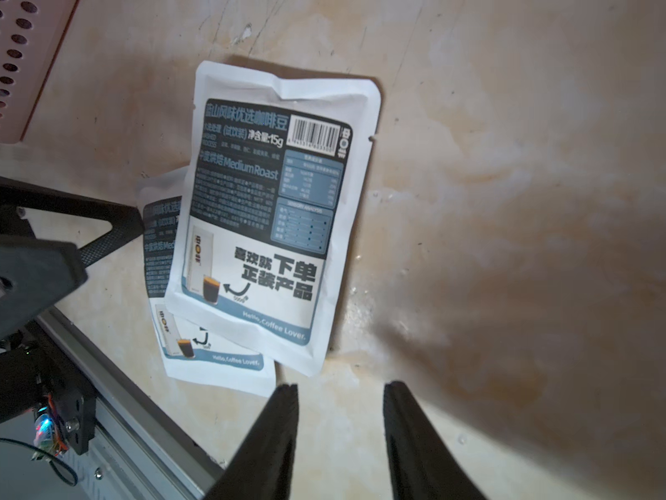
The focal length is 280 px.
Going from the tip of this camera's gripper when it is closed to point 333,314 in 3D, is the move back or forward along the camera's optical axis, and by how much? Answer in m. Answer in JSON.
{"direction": "forward", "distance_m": 0.033}

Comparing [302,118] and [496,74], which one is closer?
[496,74]

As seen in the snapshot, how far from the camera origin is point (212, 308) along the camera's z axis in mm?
149

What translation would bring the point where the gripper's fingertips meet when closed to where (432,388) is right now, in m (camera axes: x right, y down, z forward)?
(0.039, 0.004, 0.020)

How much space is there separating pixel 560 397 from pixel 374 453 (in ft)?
0.265

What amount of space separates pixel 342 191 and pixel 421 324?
2.40 inches

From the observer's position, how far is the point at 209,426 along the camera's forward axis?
19.2 cm

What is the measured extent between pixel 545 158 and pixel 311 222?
87mm

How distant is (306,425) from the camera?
0.151 m

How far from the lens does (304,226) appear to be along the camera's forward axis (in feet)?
0.400

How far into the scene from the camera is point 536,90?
0.091m

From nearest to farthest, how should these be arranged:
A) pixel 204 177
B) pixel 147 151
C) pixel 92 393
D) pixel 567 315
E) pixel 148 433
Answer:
pixel 567 315
pixel 204 177
pixel 147 151
pixel 148 433
pixel 92 393

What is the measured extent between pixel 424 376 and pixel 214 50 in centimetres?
19.3

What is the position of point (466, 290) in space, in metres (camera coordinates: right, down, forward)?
(0.051, 0.014, 0.106)

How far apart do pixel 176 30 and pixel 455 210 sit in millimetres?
195

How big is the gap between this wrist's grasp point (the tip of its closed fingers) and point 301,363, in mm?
43

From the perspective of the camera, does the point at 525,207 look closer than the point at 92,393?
Yes

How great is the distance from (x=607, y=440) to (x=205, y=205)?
0.182 meters

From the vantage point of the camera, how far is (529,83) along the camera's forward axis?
0.300ft

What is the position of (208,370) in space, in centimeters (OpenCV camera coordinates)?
(-7.7, 6.9, 17.6)

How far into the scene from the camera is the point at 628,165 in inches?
3.24

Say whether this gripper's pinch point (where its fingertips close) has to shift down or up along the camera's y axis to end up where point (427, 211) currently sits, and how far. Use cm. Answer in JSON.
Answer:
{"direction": "up", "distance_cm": 6.4}

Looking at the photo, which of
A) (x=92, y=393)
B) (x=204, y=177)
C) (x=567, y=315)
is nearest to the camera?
(x=567, y=315)

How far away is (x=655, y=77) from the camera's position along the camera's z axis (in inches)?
3.06

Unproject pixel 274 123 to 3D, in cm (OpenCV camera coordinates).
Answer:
(-2.6, -5.2, 12.2)

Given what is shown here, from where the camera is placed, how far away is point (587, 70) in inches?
3.32

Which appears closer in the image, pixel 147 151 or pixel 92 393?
pixel 147 151
